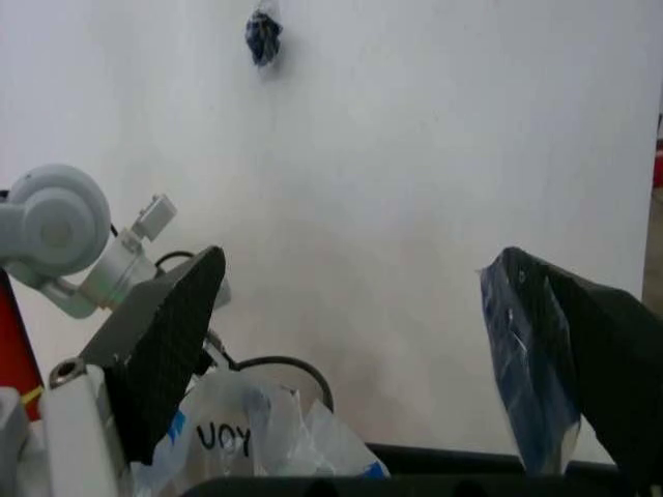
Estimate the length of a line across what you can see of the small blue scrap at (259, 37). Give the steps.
Actual size ≈ 5.5 cm
Endpoints: (246, 29), (278, 50)
Size in the image = sqrt((278 - 246)^2 + (50 - 29)^2) = 38 px
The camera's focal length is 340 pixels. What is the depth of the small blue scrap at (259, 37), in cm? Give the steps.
Distance = focal length * actual size / size in the image = 340 * 5.5 / 38 = 49.2 cm
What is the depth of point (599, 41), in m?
0.421
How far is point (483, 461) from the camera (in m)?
0.588
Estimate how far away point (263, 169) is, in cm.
58.4
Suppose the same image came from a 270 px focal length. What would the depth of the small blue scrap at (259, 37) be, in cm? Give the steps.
Distance = focal length * actual size / size in the image = 270 * 5.5 / 38 = 39.1 cm
